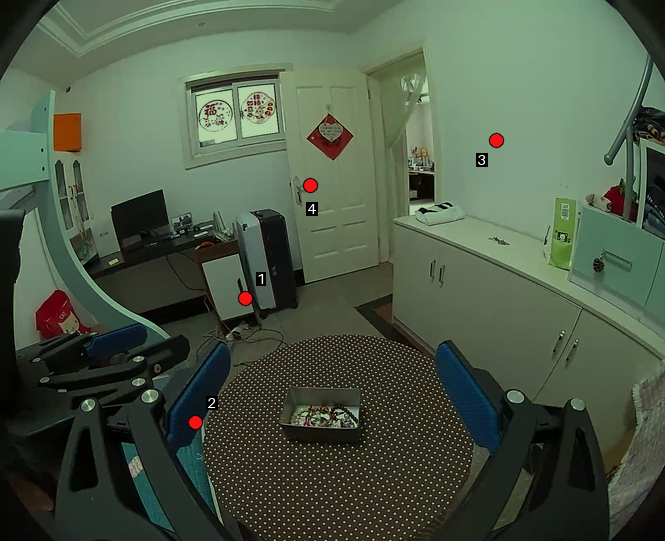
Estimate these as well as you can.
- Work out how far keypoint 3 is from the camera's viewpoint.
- Roughly 1.090 meters.
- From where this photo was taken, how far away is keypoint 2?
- Roughly 0.074 meters.
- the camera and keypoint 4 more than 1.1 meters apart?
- Yep.
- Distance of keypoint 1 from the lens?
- Roughly 1.743 meters.
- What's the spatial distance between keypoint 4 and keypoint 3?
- Roughly 1.555 meters.
